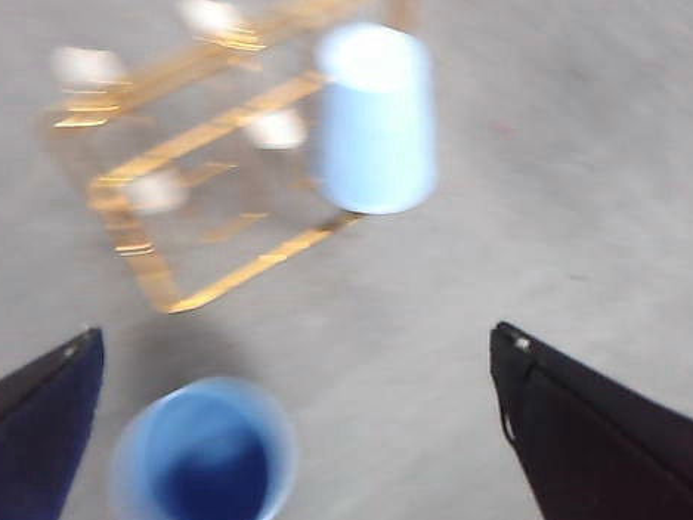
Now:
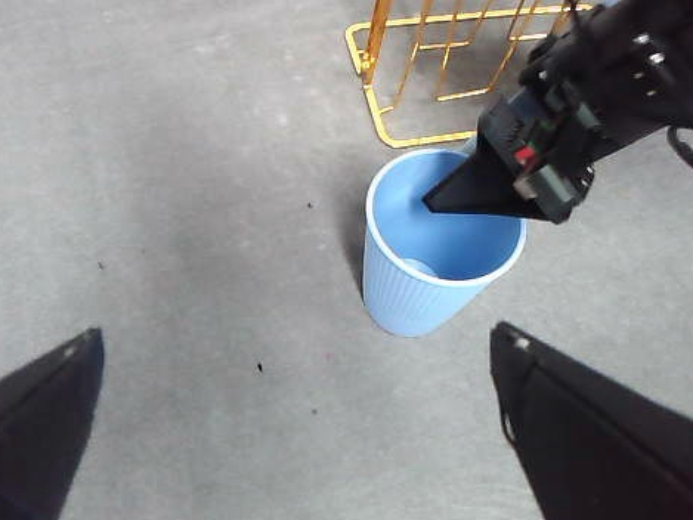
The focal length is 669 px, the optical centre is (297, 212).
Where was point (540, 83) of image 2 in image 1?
moved
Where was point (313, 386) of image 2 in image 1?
out of view
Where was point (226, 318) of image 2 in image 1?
out of view
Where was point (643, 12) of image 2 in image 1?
moved
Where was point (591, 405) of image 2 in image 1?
on the gripper
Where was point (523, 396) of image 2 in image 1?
on the gripper
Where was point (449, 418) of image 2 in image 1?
out of view
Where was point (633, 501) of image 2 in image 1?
on the gripper
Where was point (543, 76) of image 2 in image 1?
moved
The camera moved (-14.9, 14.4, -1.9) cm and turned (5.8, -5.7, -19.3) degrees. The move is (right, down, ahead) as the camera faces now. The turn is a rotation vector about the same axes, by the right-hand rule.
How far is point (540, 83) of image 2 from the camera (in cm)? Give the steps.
Same point in image 1: it moved, so can't triangulate
Depth ≈ 32.4 cm
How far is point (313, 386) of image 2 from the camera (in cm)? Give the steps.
Same point in image 1: out of view, so can't triangulate
Depth ≈ 41.0 cm
